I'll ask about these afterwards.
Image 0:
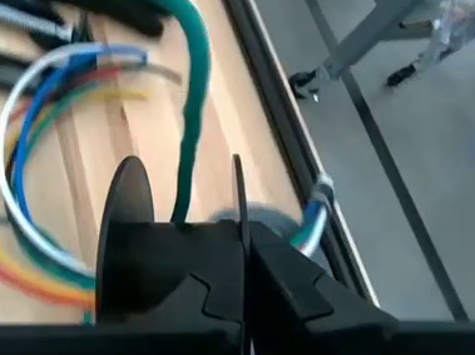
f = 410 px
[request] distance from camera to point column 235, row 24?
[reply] The distance between the lens and point column 235, row 24 is 44.7 centimetres.
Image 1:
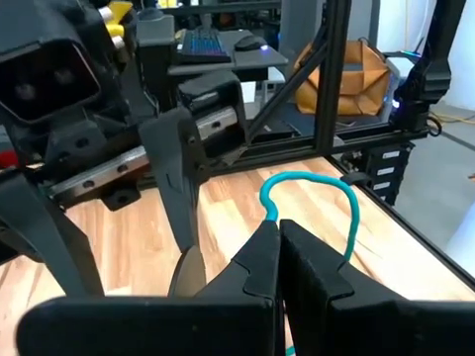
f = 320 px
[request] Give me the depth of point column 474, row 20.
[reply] The camera sees point column 474, row 20 at a depth of 288.0 centimetres.
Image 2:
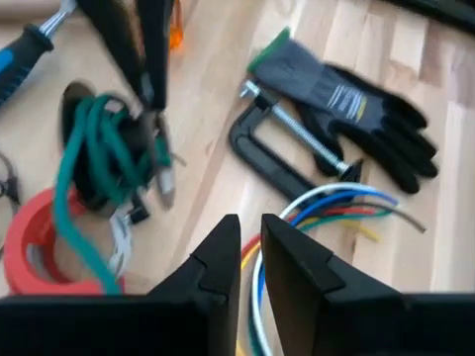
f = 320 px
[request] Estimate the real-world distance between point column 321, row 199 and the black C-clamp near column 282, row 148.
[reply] Measured in 3D, the distance from point column 321, row 199 to the black C-clamp near column 282, row 148 is 7.3 centimetres.
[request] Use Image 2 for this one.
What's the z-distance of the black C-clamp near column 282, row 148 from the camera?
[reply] The black C-clamp near column 282, row 148 has a depth from the camera of 36.5 centimetres.
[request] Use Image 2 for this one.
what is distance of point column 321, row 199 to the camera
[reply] The estimated depth of point column 321, row 199 from the camera is 33.4 centimetres.
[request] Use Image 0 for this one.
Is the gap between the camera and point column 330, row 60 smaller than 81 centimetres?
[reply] no
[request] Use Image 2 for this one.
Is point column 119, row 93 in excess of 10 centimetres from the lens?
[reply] yes
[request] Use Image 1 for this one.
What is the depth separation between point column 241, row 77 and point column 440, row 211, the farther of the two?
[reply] The front-to-back separation from point column 241, row 77 back to point column 440, row 211 is 82.8 centimetres.
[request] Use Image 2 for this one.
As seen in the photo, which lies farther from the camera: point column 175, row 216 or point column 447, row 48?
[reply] Out of point column 175, row 216 and point column 447, row 48, the one further from the camera is point column 447, row 48.
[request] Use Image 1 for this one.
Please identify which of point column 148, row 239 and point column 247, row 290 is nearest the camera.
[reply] Of point column 148, row 239 and point column 247, row 290, nearest the camera position is point column 247, row 290.
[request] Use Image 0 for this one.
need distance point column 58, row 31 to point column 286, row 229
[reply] The distance separating point column 58, row 31 and point column 286, row 229 is roughly 25.3 centimetres.
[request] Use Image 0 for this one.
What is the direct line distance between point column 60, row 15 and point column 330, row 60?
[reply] The distance from point column 60, row 15 to point column 330, row 60 is 126.2 centimetres.
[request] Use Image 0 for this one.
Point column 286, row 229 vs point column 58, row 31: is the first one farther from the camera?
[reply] no
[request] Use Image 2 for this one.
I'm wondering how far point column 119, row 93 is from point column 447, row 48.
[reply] Point column 447, row 48 and point column 119, row 93 are 45.7 centimetres apart.
